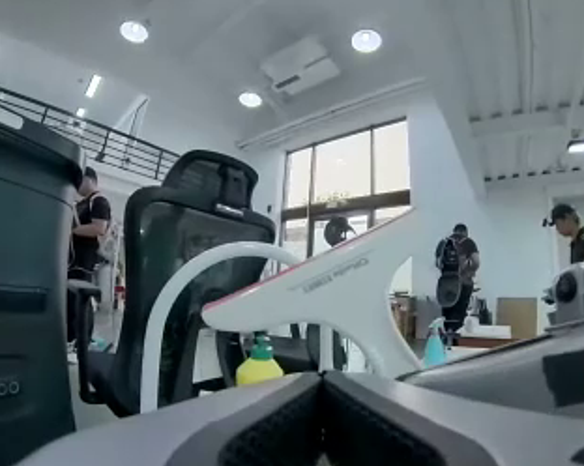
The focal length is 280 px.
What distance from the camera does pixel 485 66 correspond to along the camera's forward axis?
185.5 centimetres

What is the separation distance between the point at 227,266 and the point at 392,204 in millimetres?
4817

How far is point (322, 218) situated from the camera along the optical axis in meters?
6.128

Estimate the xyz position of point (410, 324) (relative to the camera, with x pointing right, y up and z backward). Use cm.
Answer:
(189.2, -148.0, -413.3)

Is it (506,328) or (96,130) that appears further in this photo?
(96,130)

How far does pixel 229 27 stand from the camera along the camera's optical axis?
13.446 feet

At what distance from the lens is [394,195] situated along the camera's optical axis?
16.902ft

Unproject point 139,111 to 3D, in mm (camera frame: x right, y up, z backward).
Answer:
(-3143, 2484, -5265)

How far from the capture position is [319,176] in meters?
6.345

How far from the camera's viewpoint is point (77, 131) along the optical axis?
14.453 ft

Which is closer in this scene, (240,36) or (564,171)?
(564,171)

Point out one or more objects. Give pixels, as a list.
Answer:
- squeegee (334, 279)

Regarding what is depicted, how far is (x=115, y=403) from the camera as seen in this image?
62.2cm

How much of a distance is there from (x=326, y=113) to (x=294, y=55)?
1354mm

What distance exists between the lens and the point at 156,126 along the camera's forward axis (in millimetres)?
5406

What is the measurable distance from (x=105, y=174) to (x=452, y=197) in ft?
19.979

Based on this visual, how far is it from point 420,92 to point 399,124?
78.6 cm

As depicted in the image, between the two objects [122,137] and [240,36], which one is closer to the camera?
[240,36]
